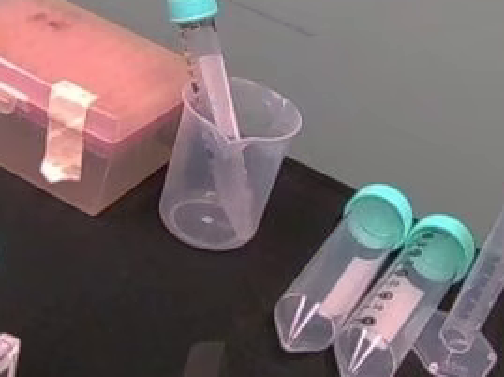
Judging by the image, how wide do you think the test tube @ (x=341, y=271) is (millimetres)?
29mm
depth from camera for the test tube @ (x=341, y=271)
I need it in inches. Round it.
I'd say 14in.
